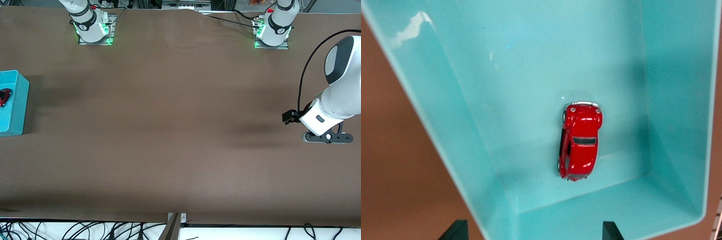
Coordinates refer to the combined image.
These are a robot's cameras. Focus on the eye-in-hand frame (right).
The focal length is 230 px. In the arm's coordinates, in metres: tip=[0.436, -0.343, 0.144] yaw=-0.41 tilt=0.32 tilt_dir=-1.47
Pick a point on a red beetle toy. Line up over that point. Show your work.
Red beetle toy: at (581, 140)
Where the gripper would land: (525, 145)
Gap right in the picture: about 0.066 m
Gap up in the picture: about 0.016 m
Picture right, in the arm's axes = (cos(yaw), sin(yaw)) = (cos(-0.41), sin(-0.41)) = (0.917, -0.399)
Picture up, in the arm's axes = (-sin(yaw), cos(yaw)) = (0.399, 0.917)
Move = gap right * picture right + gap up * picture up = 0.066 * (0.917, -0.399) + 0.016 * (0.399, 0.917) = (0.067, -0.012) m
New position = tip + move = (0.436, -0.343) + (0.067, -0.012) = (0.503, -0.355) m
Length of the move = sqrt(0.067^2 + (-0.012)^2) = 0.068 m
Lined up before moving (within 0.02 m)? 0.068 >= 0.02, so no
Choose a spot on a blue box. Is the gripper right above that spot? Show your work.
Blue box: at (670, 118)
Where the gripper would land: (525, 145)
Gap right in the picture: about 0.170 m
Gap up in the picture: about 0.041 m
Picture right, in the arm's axes = (cos(yaw), sin(yaw)) = (cos(-0.41), sin(-0.41)) = (0.917, -0.399)
Picture up, in the arm's axes = (-sin(yaw), cos(yaw)) = (0.399, 0.917)
Move = gap right * picture right + gap up * picture up = 0.170 * (0.917, -0.399) + 0.041 * (0.399, 0.917) = (0.172, -0.030) m
New position = tip + move = (0.436, -0.343) + (0.172, -0.030) = (0.608, -0.373) m
Length of the move = sqrt(0.172^2 + (-0.030)^2) = 0.175 m
Lined up (within 0.02 m)? 0.175 >= 0.02, so no
